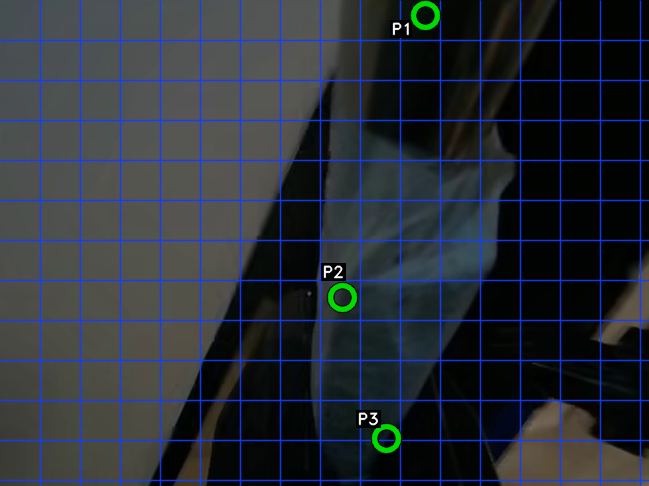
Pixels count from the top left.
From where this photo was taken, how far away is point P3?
6.7 centimetres.
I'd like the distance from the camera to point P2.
5.8 centimetres.
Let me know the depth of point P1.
5.3 centimetres.
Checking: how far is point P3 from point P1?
4.9 centimetres.
